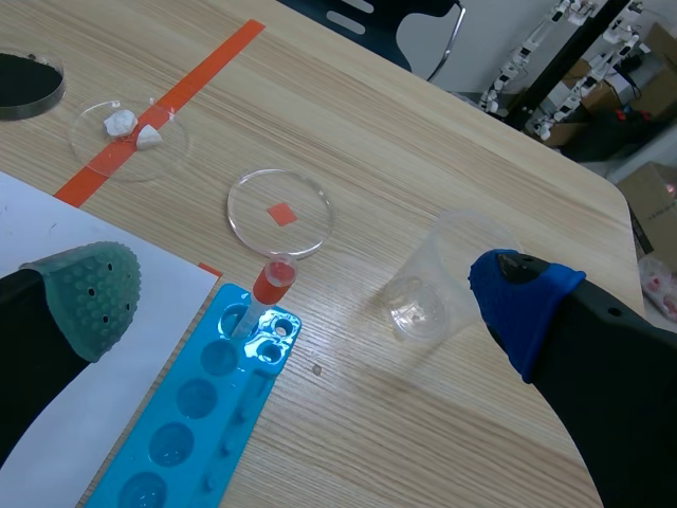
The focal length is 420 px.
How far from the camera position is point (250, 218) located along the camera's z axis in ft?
1.117

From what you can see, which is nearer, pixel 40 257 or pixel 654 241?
pixel 40 257

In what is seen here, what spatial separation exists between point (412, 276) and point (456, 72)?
4.884 feet

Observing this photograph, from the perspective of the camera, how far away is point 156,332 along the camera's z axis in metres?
0.273

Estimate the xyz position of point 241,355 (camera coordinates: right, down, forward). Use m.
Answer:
(-0.053, 0.053, 0.213)

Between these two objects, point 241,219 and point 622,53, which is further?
point 622,53

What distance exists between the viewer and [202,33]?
1.443 ft

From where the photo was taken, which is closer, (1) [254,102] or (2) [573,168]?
(1) [254,102]

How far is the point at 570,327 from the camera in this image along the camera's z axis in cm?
8.2

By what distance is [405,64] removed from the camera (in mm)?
1005

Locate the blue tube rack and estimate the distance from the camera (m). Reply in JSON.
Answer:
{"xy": [196, 418], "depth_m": 0.195}

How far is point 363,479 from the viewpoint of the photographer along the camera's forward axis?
0.266m

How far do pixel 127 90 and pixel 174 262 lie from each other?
0.598ft

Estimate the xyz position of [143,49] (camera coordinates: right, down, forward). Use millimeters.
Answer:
(-198, -199, 401)

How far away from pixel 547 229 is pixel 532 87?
1307 millimetres

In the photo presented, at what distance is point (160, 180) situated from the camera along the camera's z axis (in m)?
0.333

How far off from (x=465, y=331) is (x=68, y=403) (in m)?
0.288

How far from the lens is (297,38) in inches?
19.22
